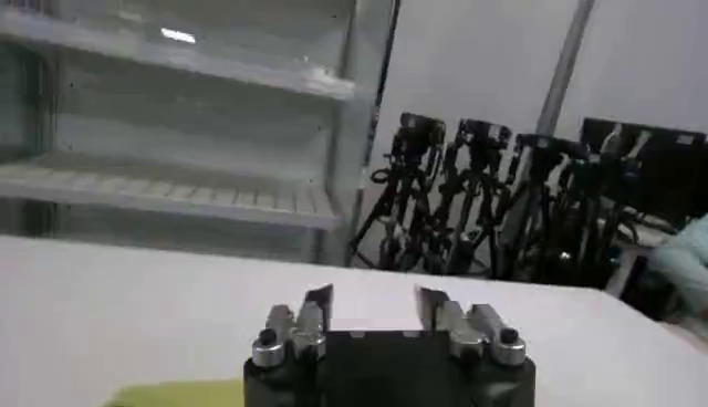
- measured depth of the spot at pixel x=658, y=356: 52.8 cm
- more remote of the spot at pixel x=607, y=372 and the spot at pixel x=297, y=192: the spot at pixel x=297, y=192
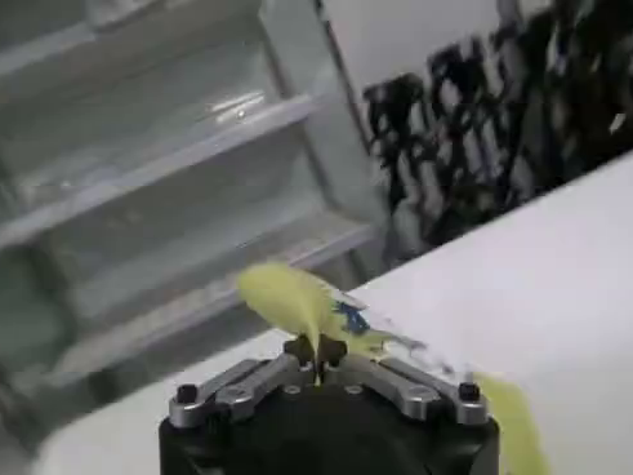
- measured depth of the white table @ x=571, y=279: 50.2 cm
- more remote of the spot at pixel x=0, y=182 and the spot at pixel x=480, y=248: the spot at pixel x=0, y=182
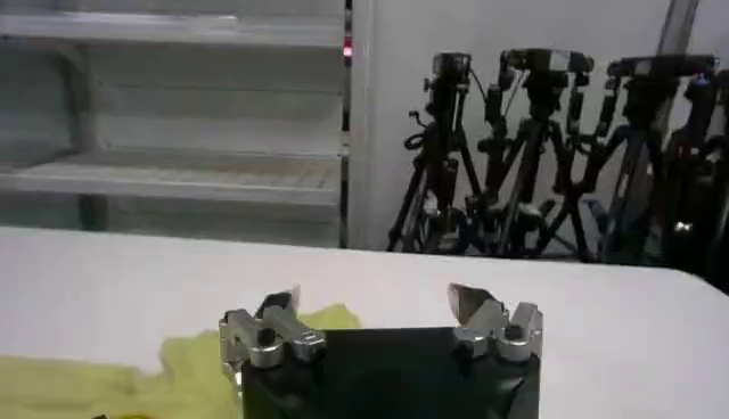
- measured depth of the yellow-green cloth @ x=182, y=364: 27.4 cm
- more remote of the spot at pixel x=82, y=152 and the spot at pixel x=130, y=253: the spot at pixel x=82, y=152
